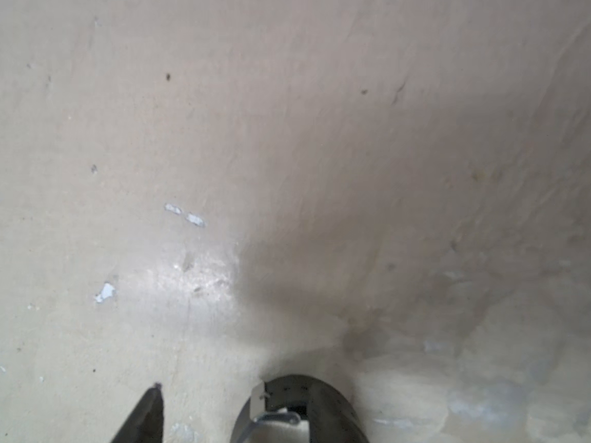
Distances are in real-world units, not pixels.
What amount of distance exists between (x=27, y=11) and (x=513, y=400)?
0.729ft

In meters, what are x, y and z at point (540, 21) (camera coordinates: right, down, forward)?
(0.069, -0.054, 0.113)

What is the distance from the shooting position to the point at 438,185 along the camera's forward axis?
0.403 ft

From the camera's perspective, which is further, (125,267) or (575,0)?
(125,267)

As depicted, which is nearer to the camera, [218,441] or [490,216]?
[490,216]

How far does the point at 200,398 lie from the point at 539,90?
0.514 ft

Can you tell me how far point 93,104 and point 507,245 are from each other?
6.03 inches

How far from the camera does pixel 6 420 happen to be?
15.4 cm

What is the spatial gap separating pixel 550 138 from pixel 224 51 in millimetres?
105

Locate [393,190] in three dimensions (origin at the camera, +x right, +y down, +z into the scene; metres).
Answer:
(0.031, -0.010, 0.124)

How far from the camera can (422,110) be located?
4.67 inches

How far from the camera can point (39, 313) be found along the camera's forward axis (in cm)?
14.1

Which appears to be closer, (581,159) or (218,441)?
(581,159)

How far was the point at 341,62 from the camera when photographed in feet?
0.38

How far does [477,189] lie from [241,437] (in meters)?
0.12

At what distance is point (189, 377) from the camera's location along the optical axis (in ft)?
0.46

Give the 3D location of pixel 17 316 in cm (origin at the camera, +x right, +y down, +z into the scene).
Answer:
(-13.0, 4.2, 14.2)

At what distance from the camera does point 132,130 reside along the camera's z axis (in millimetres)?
123

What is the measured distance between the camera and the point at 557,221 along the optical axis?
123 mm

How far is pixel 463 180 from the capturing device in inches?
4.81
